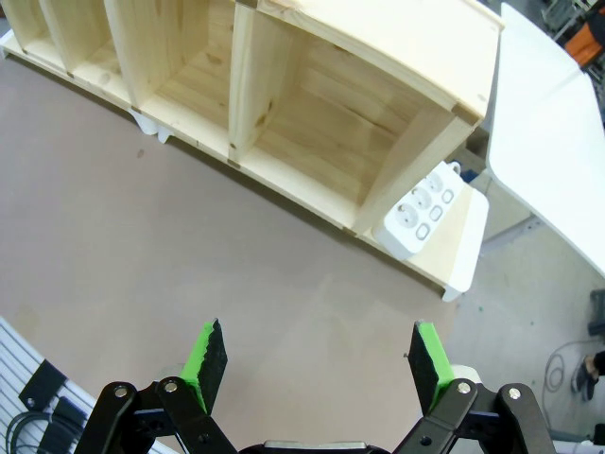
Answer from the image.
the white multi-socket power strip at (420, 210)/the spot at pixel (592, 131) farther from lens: spot at pixel (592, 131)
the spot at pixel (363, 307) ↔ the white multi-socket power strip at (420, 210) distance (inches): 6.7
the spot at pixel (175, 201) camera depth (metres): 0.505
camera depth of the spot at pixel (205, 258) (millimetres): 488
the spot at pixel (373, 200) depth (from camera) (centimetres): 41.7
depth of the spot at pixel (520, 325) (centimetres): 163.8
